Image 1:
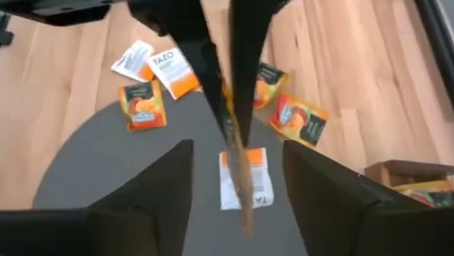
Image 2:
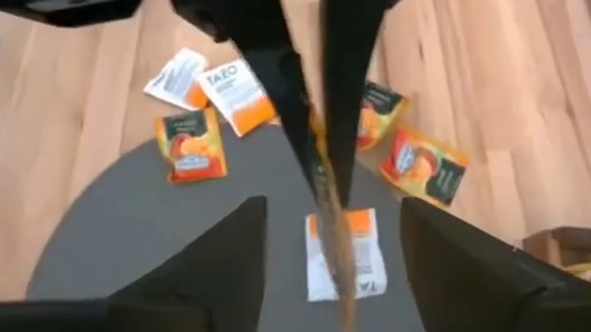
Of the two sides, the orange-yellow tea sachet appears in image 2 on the left.
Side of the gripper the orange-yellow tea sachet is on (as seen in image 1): left
